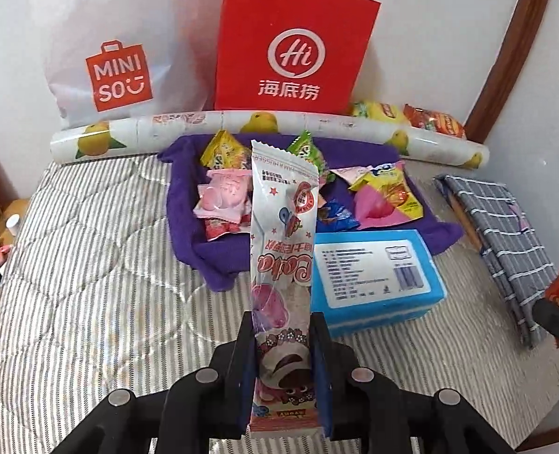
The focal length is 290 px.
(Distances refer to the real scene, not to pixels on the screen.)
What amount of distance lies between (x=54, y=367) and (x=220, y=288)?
19.4 cm

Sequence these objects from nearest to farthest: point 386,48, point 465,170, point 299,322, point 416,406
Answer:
point 416,406 → point 299,322 → point 386,48 → point 465,170

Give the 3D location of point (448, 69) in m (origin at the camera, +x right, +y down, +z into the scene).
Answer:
(0.410, -0.395, 0.540)

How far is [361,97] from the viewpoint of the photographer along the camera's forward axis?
0.58 m

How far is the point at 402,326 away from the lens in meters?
0.29

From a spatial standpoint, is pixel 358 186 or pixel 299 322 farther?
pixel 358 186

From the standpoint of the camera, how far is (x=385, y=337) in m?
0.28

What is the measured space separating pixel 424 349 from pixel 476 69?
711mm

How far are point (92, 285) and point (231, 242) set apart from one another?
16.1 centimetres

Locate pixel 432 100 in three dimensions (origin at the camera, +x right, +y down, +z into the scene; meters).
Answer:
(0.386, -0.328, 0.608)

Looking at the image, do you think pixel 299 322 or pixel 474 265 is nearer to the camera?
pixel 299 322

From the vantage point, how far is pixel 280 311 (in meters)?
0.10

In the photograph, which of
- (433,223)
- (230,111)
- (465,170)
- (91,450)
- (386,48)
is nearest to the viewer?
(91,450)

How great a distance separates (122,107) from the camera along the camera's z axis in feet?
1.13

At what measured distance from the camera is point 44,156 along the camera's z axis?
47.2cm

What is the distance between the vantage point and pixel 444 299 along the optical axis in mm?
320

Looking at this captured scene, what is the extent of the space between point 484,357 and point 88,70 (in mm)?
649

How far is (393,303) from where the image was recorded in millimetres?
239

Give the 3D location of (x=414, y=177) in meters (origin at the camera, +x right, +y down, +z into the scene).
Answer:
(0.253, -0.096, 0.495)

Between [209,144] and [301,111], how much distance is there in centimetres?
17.8

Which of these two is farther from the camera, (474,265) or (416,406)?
(474,265)

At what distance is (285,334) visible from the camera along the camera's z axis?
0.10 metres

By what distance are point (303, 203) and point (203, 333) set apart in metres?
0.19
